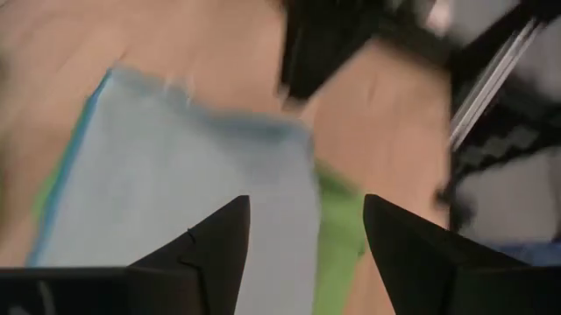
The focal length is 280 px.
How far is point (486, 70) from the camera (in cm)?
36.4
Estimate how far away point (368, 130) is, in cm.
33.5
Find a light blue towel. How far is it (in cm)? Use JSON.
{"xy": [164, 157], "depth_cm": 23.7}
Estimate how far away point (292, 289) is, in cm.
20.8
